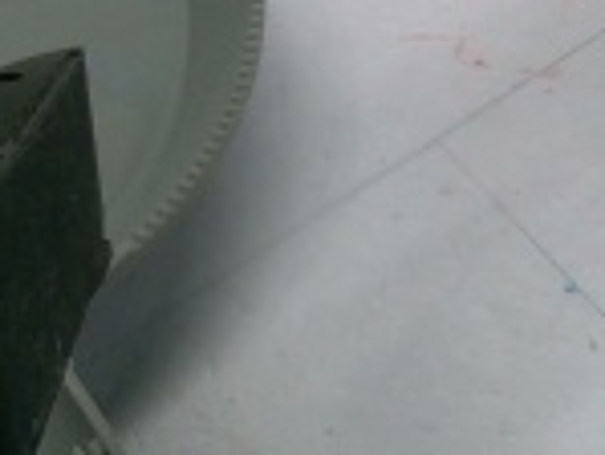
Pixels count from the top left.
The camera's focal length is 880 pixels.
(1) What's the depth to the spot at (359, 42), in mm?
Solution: ~202 mm
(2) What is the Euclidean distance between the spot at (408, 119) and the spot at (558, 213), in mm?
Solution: ~38 mm
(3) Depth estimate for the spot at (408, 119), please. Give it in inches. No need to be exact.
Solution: ~8 in
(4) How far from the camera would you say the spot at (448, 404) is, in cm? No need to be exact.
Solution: ~16 cm
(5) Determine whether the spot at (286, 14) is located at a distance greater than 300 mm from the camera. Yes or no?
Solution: no
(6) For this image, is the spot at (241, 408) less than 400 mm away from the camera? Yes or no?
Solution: yes
